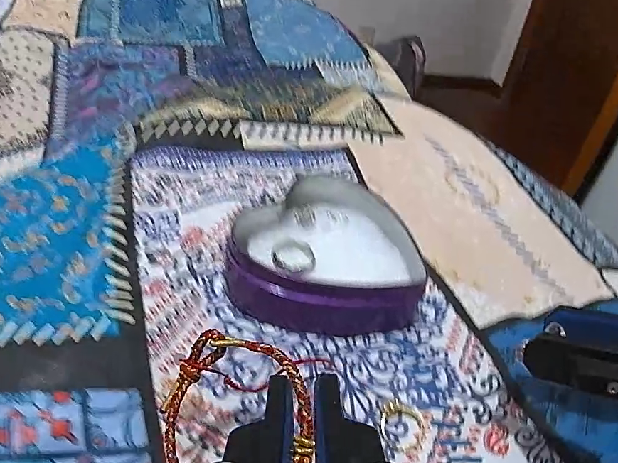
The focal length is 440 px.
I'd like to know the width of the purple heart-shaped tin.
Answer: 9.9 centimetres
